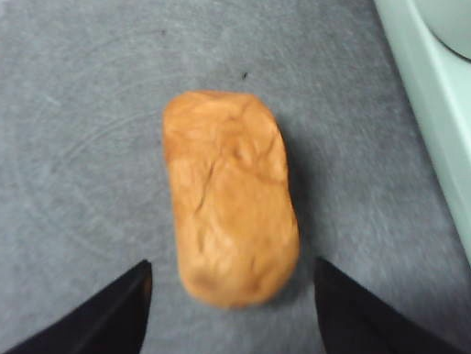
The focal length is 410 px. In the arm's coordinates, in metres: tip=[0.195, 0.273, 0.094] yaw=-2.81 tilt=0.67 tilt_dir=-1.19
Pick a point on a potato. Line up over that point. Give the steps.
Potato: pixel (230, 195)
Spot straight below the gripper: (236, 277)
Error right in the picture ≈ -0.003 m
Error up in the picture ≈ 0.028 m
Picture right, in the arm's axes = (cos(yaw), sin(yaw)) = (cos(-2.81), sin(-2.81)) = (-0.946, -0.326)
Picture up, in the arm's axes = (-sin(yaw), cos(yaw)) = (0.326, -0.946)
Move = error right · picture right + error up · picture up = -0.003 · (-0.946, -0.326) + 0.028 · (0.326, -0.946) = (0.012, -0.026) m
Goal = tip + move = (0.195, 0.273) + (0.012, -0.026) = (0.207, 0.247) m
Distance to move = √(0.012² + (-0.026)²) = 0.029 m
Already lined up (within 0.02 m)? 0.029 ≥ 0.02, so no
